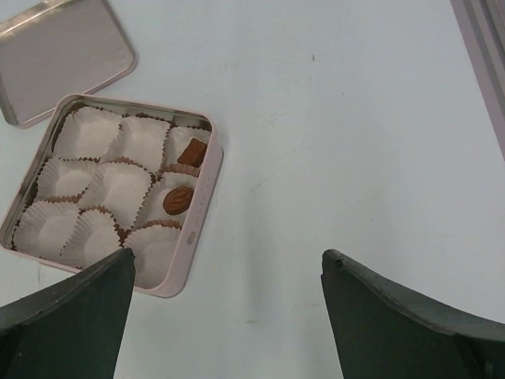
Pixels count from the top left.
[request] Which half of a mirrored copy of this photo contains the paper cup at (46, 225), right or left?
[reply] right
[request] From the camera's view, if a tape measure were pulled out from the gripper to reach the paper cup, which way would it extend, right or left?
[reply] left
